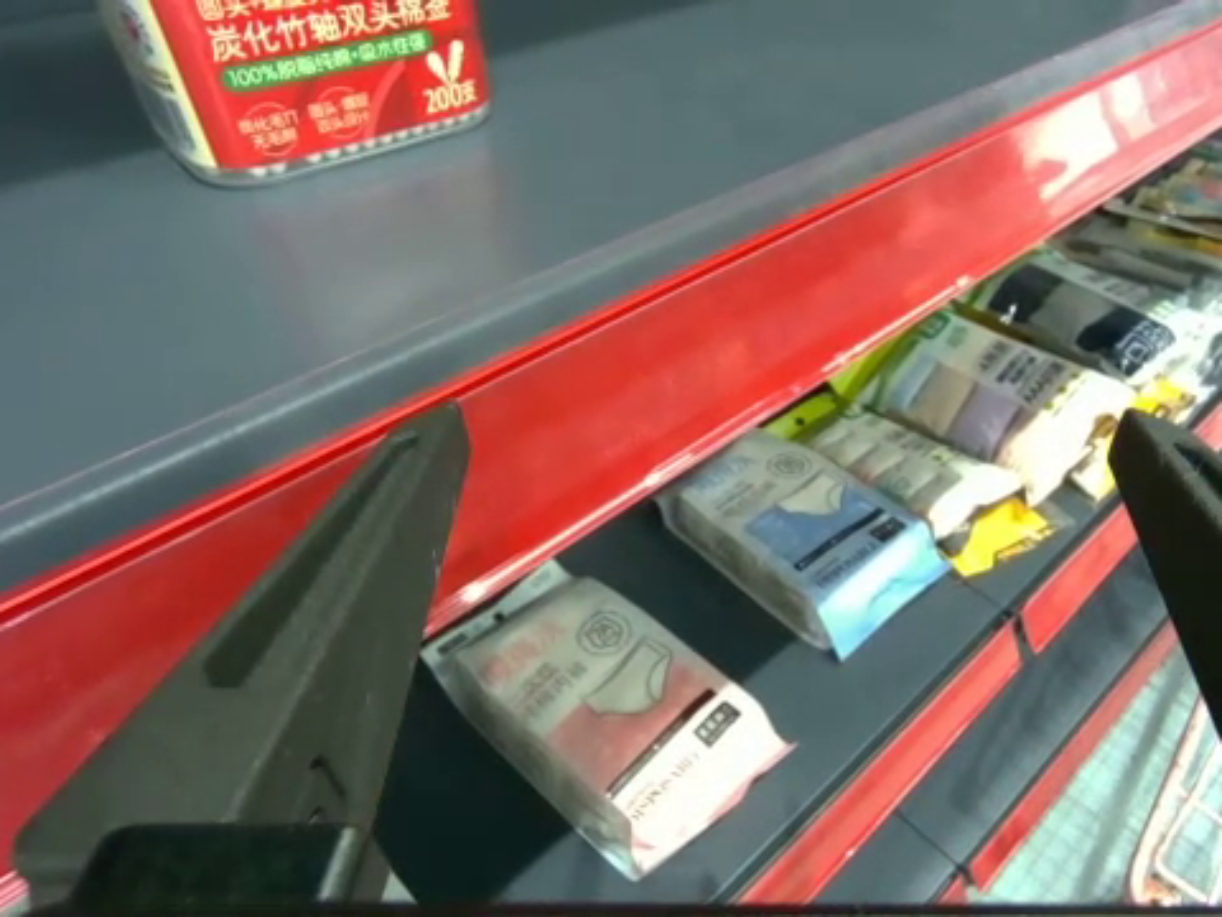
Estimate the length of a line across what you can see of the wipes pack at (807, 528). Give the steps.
Real span ~ 12.5 cm
Endpoints: (751, 597), (850, 478)
Apparent span = sqrt((850 - 751)**2 + (597 - 478)**2) = 155 px
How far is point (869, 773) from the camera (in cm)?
55.5
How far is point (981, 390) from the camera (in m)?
0.715
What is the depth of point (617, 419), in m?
0.180
